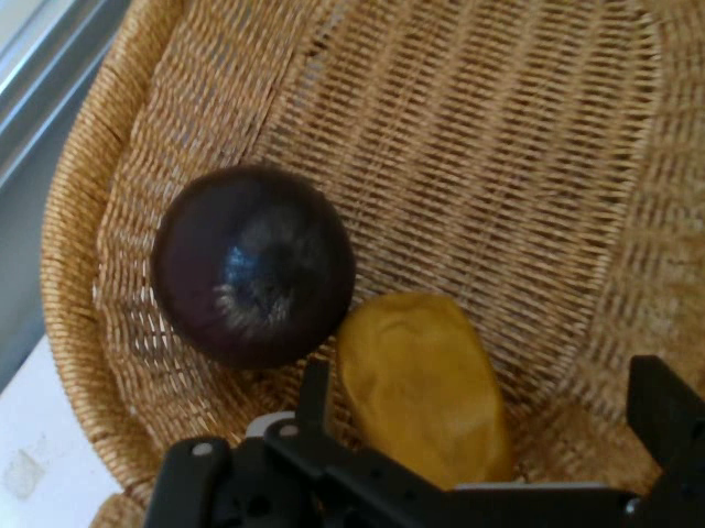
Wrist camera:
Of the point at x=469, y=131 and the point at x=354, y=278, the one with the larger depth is the point at x=469, y=131.
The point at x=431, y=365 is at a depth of 23.5 cm.
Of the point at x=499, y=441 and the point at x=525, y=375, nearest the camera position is the point at x=499, y=441.
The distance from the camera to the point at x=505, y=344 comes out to 28.3 cm.
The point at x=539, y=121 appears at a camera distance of 30.6 cm.
